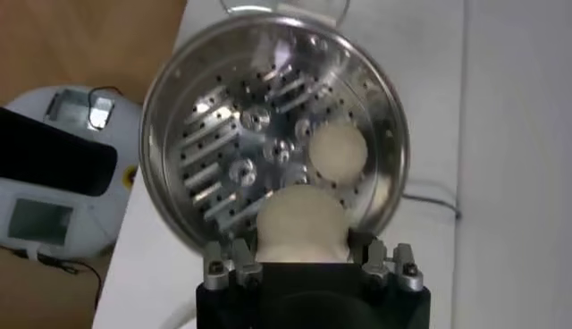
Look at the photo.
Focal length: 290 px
From the camera's viewpoint, the closer of point (374,126) and point (550,290) is point (374,126).
Point (105,232) sits deeper in the scene than point (453,34), by 28.1 centimeters.
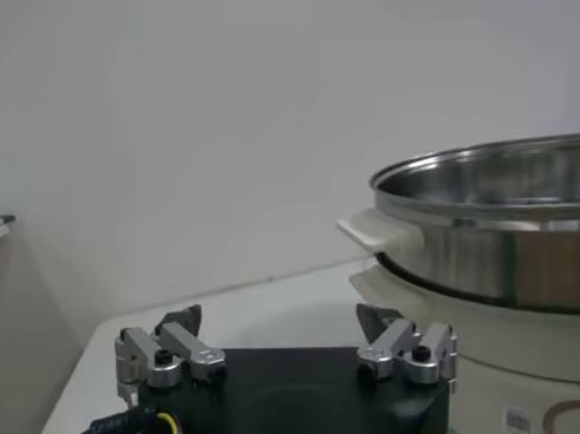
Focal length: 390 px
From the camera's viewpoint, the closer of point (543,271) and point (154,138) is point (543,271).
Point (292,116) sits deeper in the scene than point (73,407), by 23.0 centimeters.
